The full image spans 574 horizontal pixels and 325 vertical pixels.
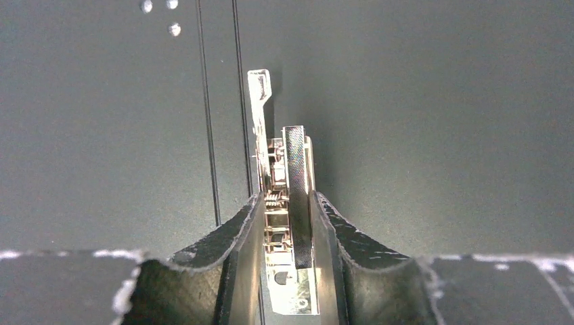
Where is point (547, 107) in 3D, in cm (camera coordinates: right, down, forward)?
(12.6, -2.8, 14.3)

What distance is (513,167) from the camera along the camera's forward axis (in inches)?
5.79

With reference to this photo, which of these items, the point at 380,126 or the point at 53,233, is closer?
the point at 380,126

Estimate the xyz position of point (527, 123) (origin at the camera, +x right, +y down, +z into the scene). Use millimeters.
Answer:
(118, -20, 145)

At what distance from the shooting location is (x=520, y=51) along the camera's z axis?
0.143 metres

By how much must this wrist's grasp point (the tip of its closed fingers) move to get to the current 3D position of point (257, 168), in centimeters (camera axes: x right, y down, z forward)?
(-1.6, -1.6, 0.5)

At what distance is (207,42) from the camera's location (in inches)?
6.23

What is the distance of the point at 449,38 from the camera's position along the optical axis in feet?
0.477

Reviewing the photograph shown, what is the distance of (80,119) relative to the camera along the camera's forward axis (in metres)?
0.169

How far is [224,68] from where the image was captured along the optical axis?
158mm

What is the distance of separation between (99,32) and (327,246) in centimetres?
17.4

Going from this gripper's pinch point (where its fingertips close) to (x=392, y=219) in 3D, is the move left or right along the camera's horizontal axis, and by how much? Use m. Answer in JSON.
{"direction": "right", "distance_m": 0.055}

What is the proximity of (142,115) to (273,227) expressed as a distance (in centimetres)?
9.7

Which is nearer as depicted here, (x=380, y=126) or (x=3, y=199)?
(x=380, y=126)

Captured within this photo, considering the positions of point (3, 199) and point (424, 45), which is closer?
point (424, 45)

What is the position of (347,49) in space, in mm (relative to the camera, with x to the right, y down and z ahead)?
(29, -59, 151)

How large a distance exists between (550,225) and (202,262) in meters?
0.172

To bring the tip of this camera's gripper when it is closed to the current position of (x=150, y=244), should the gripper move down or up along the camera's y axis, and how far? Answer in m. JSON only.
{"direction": "down", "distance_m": 0.029}

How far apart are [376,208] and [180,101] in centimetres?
12.2

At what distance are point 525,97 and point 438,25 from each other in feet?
0.183

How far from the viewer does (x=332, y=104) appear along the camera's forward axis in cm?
15.4

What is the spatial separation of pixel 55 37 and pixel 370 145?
0.619 feet

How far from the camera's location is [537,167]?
146 mm

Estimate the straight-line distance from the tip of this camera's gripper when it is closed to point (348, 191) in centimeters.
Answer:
3.3

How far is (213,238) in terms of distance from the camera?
8.9cm
